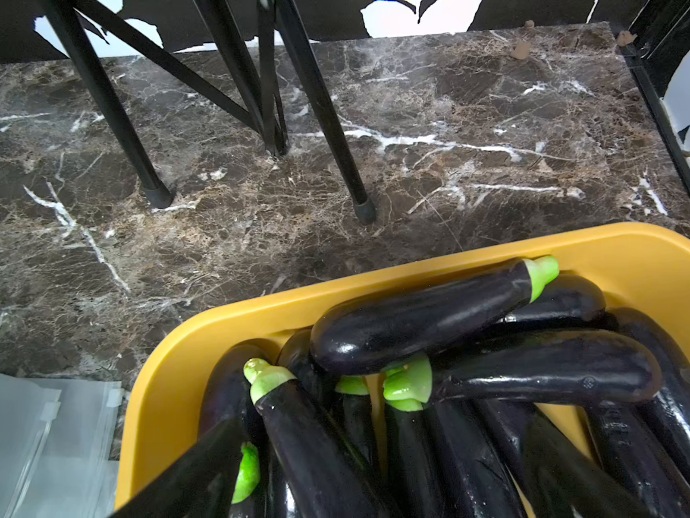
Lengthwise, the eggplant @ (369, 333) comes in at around 143 mm.
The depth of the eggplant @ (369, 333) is 171 mm.
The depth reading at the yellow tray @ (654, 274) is 199 mm.
